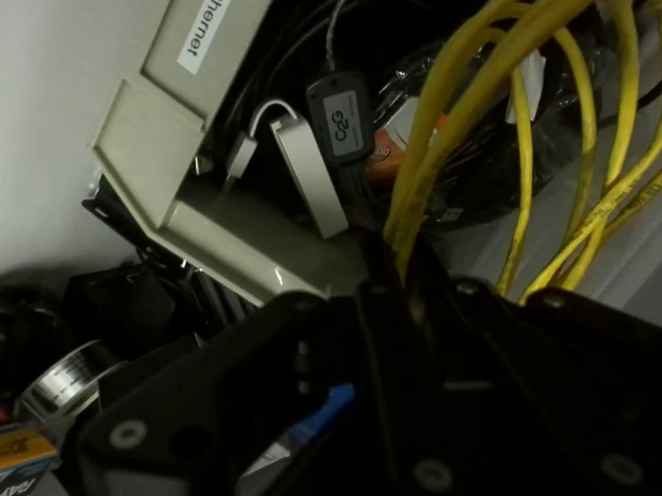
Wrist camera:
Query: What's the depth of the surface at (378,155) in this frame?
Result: 30.9 cm
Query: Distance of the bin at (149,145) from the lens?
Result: 24.8 cm
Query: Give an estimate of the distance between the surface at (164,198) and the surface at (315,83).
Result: 10.1 cm
